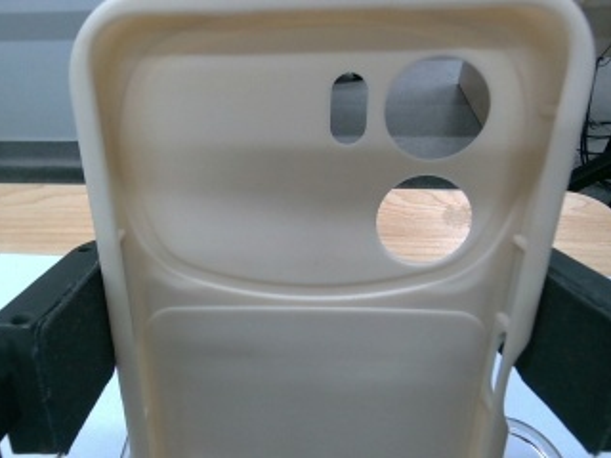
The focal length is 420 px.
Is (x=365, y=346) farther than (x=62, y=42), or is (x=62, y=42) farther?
(x=62, y=42)

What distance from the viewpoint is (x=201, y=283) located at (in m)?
0.08

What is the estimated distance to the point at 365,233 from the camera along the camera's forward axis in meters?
0.08

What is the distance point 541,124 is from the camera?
2.66 inches

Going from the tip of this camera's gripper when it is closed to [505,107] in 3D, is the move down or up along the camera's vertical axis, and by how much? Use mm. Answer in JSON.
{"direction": "up", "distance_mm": 25}

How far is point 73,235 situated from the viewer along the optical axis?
0.906 ft

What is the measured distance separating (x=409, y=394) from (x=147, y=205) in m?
0.06

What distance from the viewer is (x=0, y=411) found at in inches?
2.14

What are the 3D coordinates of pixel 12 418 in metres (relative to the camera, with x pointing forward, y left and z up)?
(0.057, 0.043, -0.028)

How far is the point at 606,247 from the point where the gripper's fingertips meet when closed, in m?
0.24

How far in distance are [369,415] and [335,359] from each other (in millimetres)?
16

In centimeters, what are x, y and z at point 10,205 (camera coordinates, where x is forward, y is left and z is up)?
(30.5, 23.2, 1.9)

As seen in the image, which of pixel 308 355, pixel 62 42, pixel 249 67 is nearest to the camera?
pixel 249 67

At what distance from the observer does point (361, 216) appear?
0.07 meters

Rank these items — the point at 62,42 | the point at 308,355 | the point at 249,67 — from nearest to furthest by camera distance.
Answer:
the point at 249,67 < the point at 308,355 < the point at 62,42

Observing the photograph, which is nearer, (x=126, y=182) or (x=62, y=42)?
(x=126, y=182)

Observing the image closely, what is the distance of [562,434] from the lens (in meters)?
0.17

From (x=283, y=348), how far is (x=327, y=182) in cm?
3.4

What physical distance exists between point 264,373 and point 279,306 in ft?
0.05

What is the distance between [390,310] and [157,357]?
1.83 inches

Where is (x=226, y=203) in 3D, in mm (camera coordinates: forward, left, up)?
(71, 14, 4)

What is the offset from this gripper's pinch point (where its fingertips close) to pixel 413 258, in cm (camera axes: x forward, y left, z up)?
(13.5, -6.3, -1.1)

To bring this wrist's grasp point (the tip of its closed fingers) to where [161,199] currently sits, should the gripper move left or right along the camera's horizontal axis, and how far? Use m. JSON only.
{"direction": "left", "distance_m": 0.024}

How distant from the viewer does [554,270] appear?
0.261 feet

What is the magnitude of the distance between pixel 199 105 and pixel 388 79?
2.9 cm

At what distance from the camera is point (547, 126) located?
6.8 cm

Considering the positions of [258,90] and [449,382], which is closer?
[258,90]
